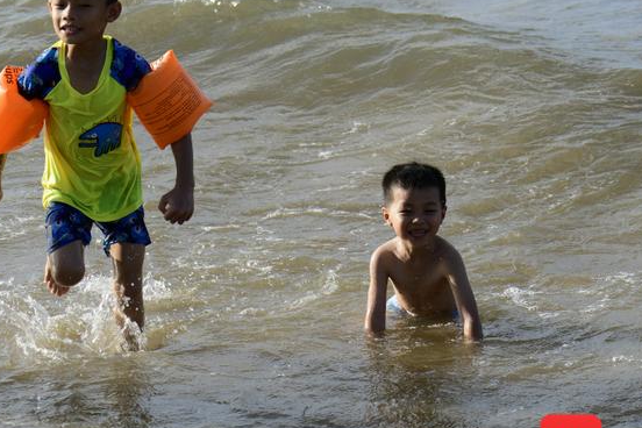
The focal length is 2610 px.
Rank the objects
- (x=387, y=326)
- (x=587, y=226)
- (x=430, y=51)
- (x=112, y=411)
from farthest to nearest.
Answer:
(x=430, y=51) → (x=587, y=226) → (x=387, y=326) → (x=112, y=411)

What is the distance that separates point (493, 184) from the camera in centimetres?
1484

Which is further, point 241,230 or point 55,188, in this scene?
point 241,230

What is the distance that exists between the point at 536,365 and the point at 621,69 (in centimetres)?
826

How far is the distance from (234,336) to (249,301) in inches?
33.0

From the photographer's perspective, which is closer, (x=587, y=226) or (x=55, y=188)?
(x=55, y=188)

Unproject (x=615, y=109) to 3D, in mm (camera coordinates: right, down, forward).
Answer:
(1903, -672, 16873)

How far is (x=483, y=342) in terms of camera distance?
35.6ft

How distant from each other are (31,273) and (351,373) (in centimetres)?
315

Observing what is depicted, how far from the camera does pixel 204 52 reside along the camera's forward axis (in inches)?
849

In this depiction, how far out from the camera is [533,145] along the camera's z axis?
1585 cm

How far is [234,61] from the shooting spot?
20.9m

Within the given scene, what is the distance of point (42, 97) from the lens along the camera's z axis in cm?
992

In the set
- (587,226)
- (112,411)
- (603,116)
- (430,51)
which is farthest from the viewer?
(430,51)

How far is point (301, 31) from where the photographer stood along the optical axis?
21.6 metres

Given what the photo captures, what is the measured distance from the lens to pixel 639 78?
1784 centimetres

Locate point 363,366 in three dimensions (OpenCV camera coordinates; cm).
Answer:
(17, 61, 1042)

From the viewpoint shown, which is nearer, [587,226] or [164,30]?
[587,226]

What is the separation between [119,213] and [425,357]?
1383mm

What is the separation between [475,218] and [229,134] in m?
3.78

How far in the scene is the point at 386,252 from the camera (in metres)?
11.4

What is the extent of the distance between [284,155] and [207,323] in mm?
4782

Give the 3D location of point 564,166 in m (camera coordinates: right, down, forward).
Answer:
(1.41, -0.27, 15.14)
